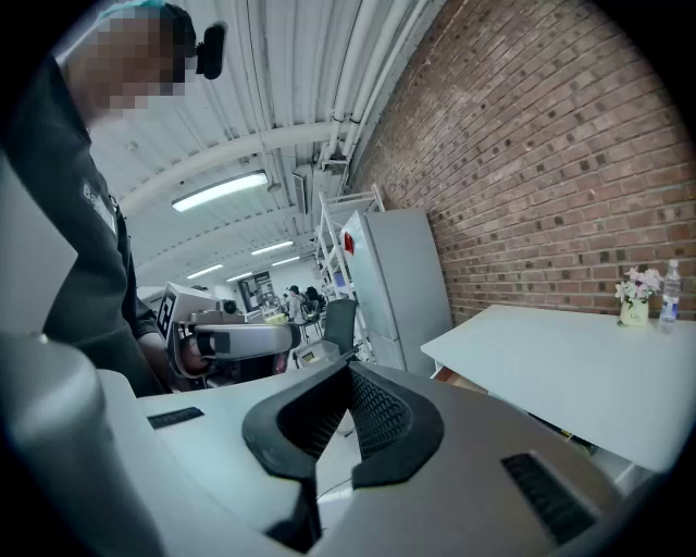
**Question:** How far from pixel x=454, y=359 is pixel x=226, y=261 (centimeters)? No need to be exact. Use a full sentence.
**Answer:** The direct distance between pixel x=226, y=261 and pixel x=454, y=359 works out to 475 centimeters.

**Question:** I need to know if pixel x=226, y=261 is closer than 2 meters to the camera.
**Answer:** No.

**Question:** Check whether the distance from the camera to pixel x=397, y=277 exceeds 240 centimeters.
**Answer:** No.

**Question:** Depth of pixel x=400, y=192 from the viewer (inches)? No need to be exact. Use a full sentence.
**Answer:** The estimated depth of pixel x=400, y=192 from the camera is 54 inches.

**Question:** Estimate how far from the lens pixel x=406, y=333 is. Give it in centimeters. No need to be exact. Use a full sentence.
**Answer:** The range from the camera to pixel x=406, y=333 is 103 centimeters.

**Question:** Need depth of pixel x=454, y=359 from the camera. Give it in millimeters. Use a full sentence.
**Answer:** Pixel x=454, y=359 appears at a camera distance of 544 millimeters.

